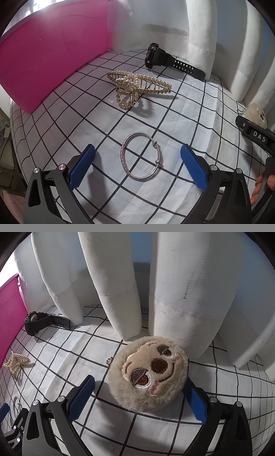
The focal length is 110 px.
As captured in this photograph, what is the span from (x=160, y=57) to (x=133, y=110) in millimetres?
112

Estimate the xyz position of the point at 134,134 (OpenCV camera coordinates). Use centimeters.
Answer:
(-0.3, 2.4, 12.7)

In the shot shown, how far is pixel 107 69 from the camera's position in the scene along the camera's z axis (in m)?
0.217

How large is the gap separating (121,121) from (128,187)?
83mm

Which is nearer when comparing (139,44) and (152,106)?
(152,106)

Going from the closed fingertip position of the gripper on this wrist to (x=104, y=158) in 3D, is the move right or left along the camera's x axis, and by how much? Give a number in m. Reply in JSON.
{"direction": "left", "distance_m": 0.037}

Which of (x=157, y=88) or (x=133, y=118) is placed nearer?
(x=133, y=118)

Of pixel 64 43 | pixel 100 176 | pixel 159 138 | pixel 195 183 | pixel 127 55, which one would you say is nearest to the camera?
pixel 195 183

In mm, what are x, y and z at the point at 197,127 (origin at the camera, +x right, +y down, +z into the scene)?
(84, 17, 129)

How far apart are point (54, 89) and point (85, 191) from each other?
0.226 meters

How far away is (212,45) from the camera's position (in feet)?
0.428

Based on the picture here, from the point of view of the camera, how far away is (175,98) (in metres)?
0.161

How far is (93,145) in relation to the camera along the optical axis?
108mm

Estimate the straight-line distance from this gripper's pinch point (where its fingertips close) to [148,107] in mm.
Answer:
53

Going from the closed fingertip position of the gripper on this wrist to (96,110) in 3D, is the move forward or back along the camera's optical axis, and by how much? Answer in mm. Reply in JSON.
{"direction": "forward", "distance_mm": 19}

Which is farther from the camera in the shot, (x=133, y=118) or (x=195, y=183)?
(x=133, y=118)

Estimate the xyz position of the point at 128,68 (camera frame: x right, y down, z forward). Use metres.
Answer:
(-0.019, -0.102, 0.215)

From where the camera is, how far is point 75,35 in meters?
0.156

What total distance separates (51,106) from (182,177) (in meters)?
0.243

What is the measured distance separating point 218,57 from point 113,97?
0.285 meters

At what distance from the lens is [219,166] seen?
96 millimetres

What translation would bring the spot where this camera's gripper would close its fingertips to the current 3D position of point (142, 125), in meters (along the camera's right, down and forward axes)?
(0.007, -0.022, 0.004)

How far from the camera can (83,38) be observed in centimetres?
18.2

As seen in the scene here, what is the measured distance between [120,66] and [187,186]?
25.4cm

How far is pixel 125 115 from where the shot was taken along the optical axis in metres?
0.144

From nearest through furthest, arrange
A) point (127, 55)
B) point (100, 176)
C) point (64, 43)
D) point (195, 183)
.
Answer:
point (195, 183), point (100, 176), point (64, 43), point (127, 55)

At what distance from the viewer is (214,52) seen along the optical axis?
142mm
